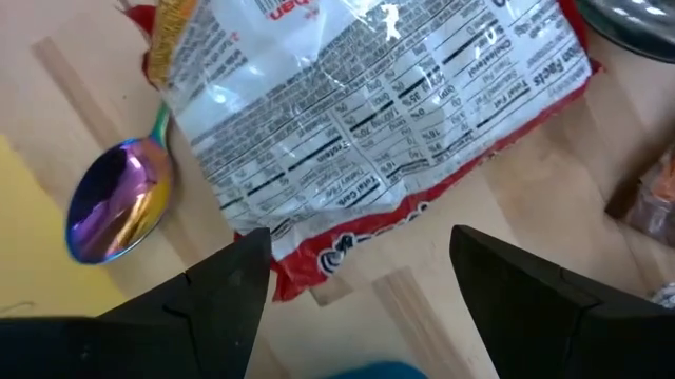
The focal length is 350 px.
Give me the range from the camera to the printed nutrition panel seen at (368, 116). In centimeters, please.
9.1

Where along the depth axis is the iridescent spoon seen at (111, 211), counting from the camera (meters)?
0.132

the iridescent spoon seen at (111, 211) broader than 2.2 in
No.

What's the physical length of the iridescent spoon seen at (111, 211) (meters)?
0.053

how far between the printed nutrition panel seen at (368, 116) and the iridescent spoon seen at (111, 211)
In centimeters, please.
10.8

